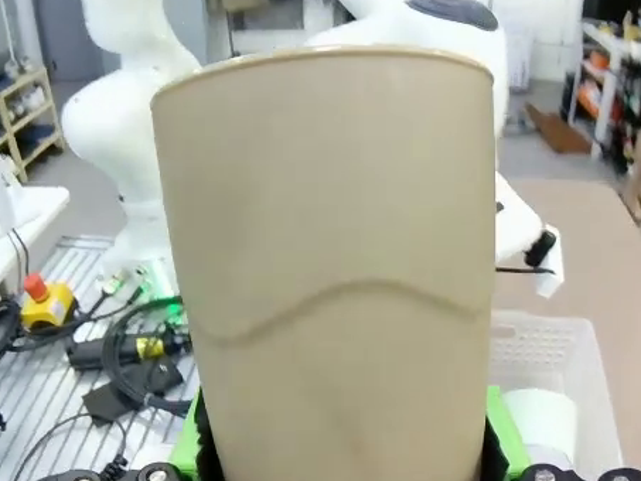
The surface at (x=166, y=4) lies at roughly 3.231 metres from the camera.
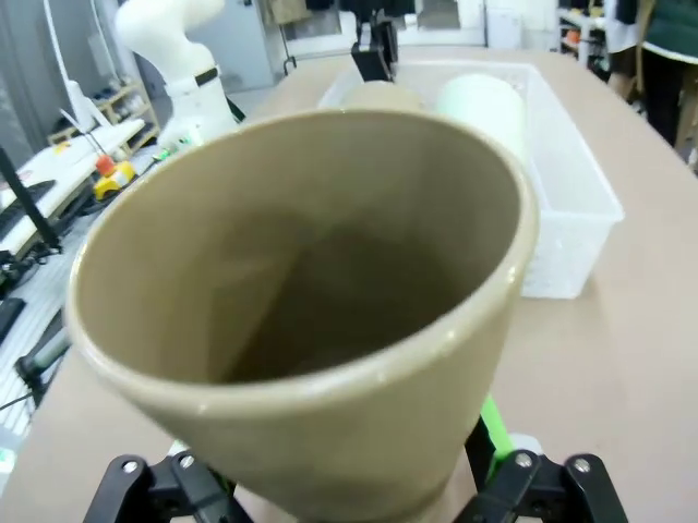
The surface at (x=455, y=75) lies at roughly 0.384 metres from the camera.
